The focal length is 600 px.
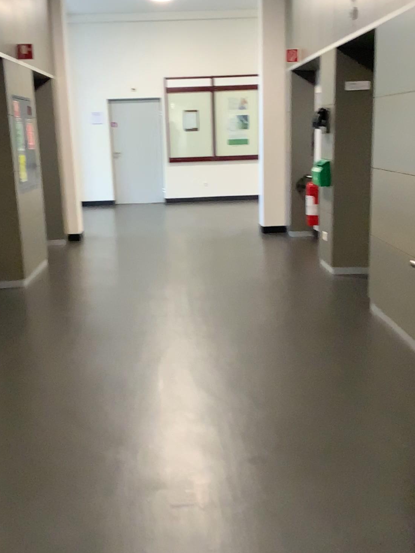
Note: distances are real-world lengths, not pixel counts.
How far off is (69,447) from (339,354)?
1823mm

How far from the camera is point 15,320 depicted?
4603mm

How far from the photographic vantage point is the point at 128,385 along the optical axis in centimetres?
343

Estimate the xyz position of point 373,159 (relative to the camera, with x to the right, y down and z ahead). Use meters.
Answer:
(1.22, -0.86, 4.41)

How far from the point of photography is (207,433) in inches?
114

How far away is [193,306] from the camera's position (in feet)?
16.0

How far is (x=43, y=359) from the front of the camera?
12.6ft

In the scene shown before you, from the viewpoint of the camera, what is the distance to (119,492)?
244cm

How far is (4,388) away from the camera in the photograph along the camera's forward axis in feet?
11.2

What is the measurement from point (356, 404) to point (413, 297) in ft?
3.39

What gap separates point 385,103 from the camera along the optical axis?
4.13 metres

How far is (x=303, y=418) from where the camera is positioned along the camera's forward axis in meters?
3.01

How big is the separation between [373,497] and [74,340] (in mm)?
2414

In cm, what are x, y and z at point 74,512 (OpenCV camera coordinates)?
(-51, 89, 232)

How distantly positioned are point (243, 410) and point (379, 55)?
2.61m

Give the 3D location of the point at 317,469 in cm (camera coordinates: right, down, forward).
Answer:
(46, 81, 257)
